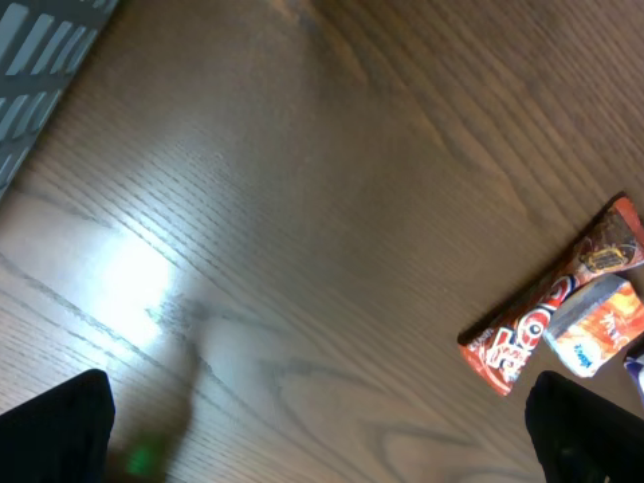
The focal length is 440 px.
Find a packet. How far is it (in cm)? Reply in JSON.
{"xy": [617, 247], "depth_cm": 32.1}
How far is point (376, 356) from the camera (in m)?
0.36
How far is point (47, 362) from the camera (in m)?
0.32
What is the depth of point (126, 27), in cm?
26.3
